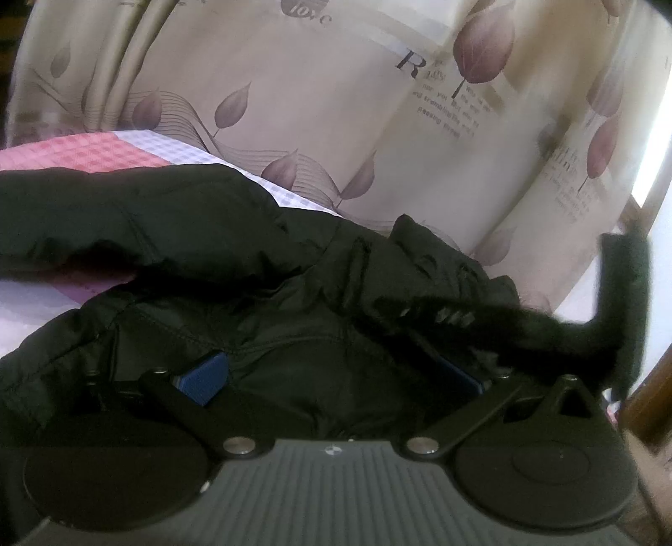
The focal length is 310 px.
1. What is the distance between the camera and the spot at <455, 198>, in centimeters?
46.6
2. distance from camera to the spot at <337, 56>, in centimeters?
40.0
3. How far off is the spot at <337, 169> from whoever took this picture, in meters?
0.480
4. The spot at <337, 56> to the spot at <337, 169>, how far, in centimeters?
19.2
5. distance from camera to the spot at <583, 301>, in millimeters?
518
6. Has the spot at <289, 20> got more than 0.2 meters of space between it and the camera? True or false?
true
